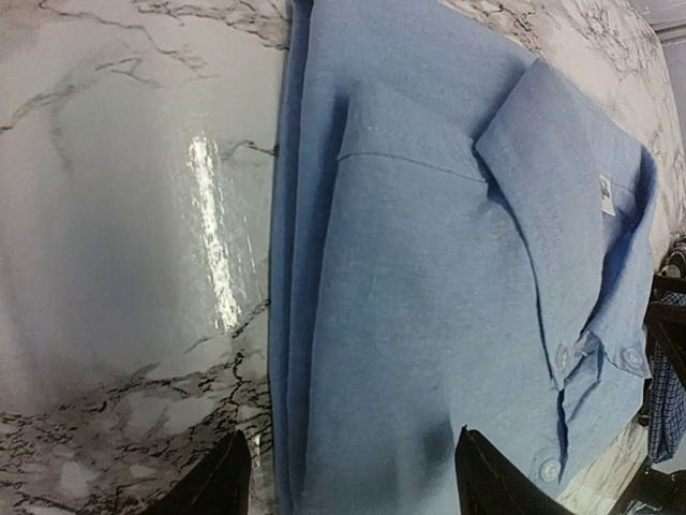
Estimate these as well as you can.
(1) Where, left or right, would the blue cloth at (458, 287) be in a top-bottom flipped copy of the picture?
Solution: right
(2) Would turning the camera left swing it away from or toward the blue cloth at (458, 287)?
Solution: away from
